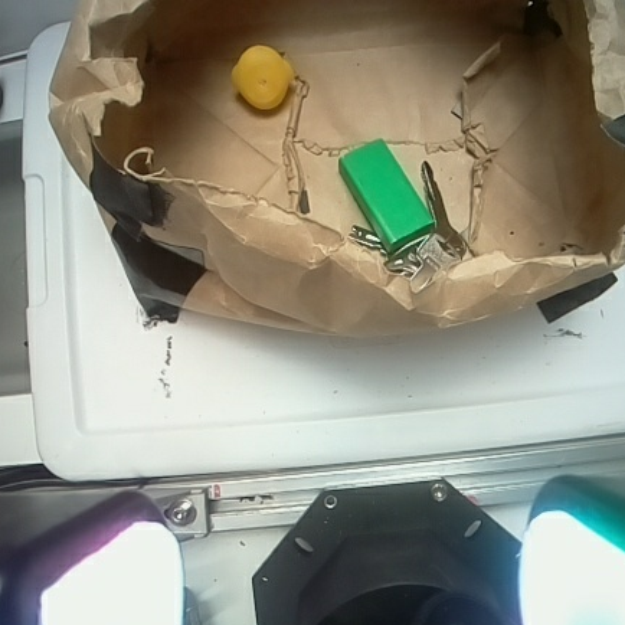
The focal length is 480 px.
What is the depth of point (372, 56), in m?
0.287
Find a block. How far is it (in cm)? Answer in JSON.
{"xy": [388, 200], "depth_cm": 26.7}
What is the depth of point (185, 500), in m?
0.278
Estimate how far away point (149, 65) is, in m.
0.290
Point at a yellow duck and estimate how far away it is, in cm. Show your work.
Position in the image: (261, 77)
Edges: (237, 63), (289, 94)
Size in the image = √((289 - 237)² + (94 - 63)²) = 61 px
Physical size ≈ 3.4 cm
Depth = focal length × physical size / size in the image = 480 × 3.4 / 61 = 26.8 cm
